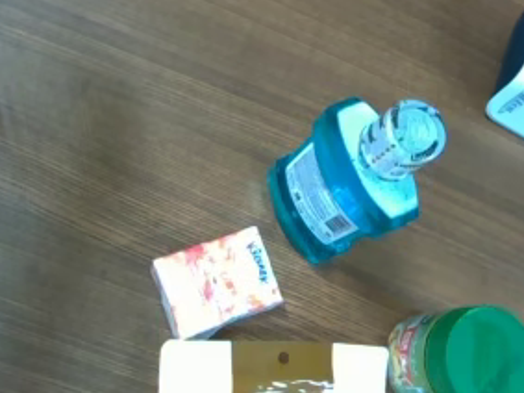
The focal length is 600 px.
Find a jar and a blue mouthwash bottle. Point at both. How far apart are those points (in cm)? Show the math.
Jar: pixel (467, 367), depth ≈ 34.9 cm
Blue mouthwash bottle: pixel (339, 182), depth ≈ 32.2 cm
Offset across the image ≈ 13.4 cm
Depth offset = 34.9 - 32.2 = 2.7 cm
Straight-line distance = √(offset across the image² + depth offset²) = √(13.4² + 2.7²) = 13.7 cm
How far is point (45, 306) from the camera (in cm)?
37.8
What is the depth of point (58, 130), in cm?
41.2
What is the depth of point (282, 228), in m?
0.433
